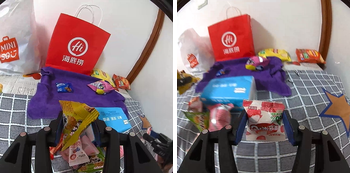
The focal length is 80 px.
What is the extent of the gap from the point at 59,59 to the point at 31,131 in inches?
11.17

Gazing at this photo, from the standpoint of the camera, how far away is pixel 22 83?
0.23m

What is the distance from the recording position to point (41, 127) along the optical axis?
0.500 ft

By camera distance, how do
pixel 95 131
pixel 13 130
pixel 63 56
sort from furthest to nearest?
pixel 63 56 → pixel 13 130 → pixel 95 131

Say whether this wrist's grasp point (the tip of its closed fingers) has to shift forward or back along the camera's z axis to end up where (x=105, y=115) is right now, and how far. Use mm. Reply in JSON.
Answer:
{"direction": "forward", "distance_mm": 75}

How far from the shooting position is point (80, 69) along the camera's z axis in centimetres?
37.5

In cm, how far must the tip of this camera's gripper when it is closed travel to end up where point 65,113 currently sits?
3.3

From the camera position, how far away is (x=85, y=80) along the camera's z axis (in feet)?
1.32

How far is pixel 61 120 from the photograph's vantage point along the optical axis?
0.286 feet

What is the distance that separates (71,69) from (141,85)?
0.61 meters

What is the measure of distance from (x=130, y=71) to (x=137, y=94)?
218mm

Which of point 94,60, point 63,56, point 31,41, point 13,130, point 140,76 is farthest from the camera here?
point 140,76

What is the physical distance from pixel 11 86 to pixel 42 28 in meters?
0.29

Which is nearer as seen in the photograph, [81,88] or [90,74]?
[81,88]

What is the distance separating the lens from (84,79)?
403 millimetres

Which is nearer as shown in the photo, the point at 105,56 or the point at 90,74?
the point at 90,74

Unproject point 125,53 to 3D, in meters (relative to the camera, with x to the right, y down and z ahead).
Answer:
(0.294, -0.249, 0.532)

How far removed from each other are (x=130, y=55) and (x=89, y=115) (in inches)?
25.60

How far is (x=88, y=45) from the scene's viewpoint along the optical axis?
0.32 metres

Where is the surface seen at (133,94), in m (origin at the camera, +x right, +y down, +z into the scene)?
(0.439, 0.067, 0.672)

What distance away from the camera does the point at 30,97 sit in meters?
0.20

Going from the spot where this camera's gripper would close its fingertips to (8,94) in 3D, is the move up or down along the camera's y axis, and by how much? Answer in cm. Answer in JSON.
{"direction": "up", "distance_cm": 2.7}

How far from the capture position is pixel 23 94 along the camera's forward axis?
7.77 inches

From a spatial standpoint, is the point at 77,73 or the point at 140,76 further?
the point at 140,76

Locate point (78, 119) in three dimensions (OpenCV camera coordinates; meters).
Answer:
(-0.008, 0.038, 0.089)

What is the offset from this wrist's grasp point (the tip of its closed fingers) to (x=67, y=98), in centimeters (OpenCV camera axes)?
(-4.8, -0.4, 14.0)

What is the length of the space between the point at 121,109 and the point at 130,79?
21.65 inches
